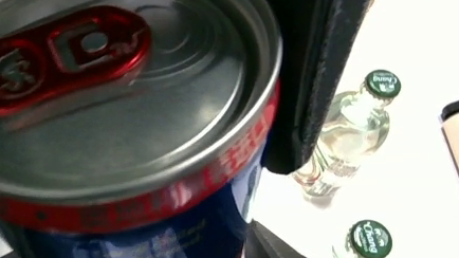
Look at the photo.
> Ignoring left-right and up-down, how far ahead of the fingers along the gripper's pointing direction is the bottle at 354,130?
17.2 centimeters
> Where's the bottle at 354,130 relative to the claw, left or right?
Right
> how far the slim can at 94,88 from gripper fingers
9.9 centimeters
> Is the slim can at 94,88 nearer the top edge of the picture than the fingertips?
Yes
